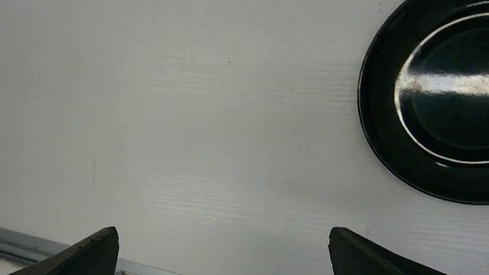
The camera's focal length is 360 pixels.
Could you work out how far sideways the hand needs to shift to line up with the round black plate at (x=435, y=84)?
Right: 14 centimetres
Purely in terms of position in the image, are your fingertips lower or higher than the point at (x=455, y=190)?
Lower
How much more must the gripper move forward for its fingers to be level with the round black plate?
12 centimetres
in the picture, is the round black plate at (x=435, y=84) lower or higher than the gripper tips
Higher
